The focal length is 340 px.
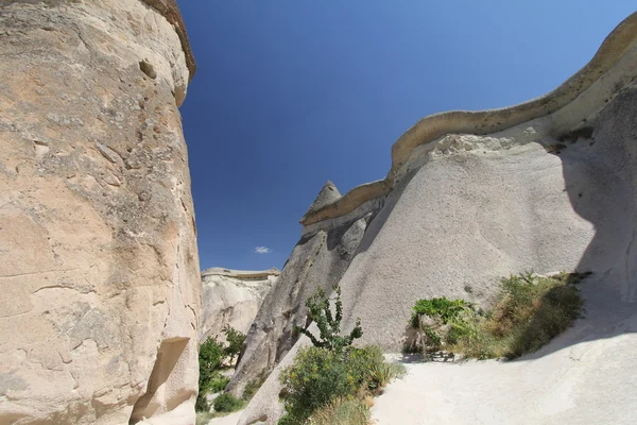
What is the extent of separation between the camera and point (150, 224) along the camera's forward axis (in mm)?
1994

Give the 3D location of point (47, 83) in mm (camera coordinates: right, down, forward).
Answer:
(-1569, -746, 1958)

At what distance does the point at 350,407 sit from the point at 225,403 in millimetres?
8579

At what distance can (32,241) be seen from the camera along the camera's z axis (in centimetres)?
156

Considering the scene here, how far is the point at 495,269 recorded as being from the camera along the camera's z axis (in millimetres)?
7996

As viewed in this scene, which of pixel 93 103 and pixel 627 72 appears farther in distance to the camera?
pixel 627 72

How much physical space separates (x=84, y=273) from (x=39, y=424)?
0.63 meters

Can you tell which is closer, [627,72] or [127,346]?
[127,346]

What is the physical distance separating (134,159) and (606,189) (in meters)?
10.0

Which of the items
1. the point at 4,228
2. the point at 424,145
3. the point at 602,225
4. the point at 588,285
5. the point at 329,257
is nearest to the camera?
the point at 4,228

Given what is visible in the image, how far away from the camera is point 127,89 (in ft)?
7.68

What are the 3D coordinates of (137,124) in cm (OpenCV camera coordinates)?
(-122, -59, 228)

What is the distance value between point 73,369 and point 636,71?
12198 mm

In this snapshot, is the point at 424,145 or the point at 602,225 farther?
the point at 424,145

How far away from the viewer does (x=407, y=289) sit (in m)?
8.16

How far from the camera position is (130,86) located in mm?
2363

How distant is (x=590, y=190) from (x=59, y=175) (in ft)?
33.9

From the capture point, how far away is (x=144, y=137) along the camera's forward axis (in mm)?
2281

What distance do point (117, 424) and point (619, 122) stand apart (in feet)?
36.8

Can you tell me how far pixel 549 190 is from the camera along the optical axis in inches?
354

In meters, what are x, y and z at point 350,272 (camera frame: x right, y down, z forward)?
(1.01, 1.88, 10.61)

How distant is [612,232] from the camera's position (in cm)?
725

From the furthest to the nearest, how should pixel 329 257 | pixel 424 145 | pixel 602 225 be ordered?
pixel 329 257 → pixel 424 145 → pixel 602 225
